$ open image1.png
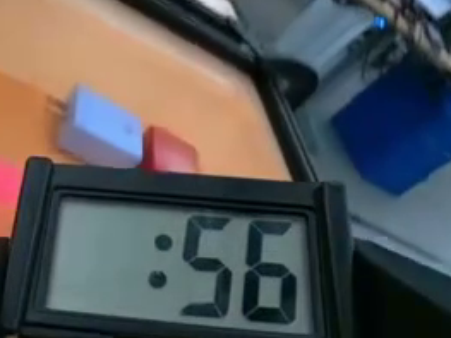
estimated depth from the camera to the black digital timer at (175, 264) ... 0.094 m
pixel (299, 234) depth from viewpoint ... 0.100 m
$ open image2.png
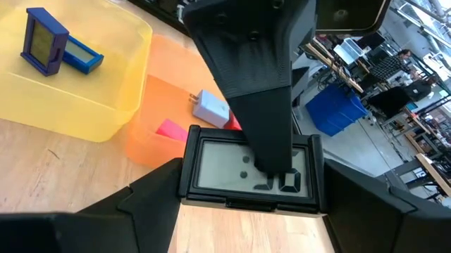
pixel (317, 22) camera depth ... 0.148 m
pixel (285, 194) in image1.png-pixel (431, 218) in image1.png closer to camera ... pixel (285, 194) in image1.png
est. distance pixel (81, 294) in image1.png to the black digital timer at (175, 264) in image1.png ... 0.017 m
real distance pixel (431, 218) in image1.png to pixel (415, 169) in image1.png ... 0.484 m
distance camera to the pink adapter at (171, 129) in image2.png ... 0.277 m
